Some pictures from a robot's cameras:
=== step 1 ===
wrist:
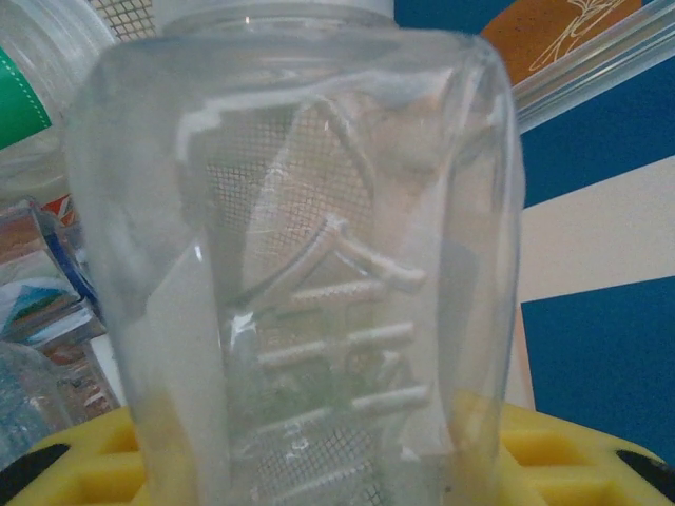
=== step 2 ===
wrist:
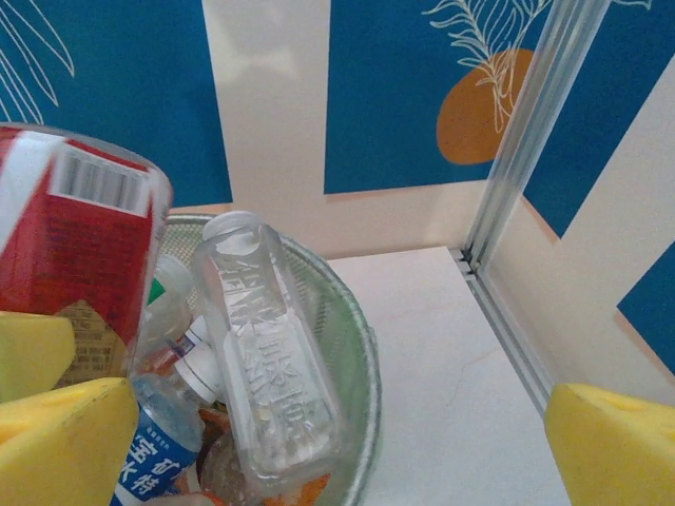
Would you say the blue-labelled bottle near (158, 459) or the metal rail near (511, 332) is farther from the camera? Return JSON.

{"estimate": "metal rail"}

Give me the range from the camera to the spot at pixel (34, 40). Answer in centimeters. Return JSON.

{"estimate_cm": 38.1}

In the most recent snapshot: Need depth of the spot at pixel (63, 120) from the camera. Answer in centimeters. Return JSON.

{"estimate_cm": 43.6}

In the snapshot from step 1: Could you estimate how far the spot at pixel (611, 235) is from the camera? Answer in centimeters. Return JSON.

{"estimate_cm": 41.1}

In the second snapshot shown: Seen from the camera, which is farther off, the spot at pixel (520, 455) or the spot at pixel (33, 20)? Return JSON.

{"estimate": "spot at pixel (520, 455)"}

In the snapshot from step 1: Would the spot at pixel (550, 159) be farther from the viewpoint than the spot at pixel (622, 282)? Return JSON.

{"estimate": true}

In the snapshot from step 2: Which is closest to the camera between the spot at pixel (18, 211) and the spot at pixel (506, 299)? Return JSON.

{"estimate": "spot at pixel (18, 211)"}

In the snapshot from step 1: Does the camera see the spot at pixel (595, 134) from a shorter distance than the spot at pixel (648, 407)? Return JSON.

{"estimate": false}

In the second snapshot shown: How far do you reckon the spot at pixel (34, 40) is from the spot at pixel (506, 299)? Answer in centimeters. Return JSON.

{"estimate_cm": 67.6}

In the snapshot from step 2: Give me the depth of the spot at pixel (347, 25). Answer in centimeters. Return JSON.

{"estimate_cm": 42.8}

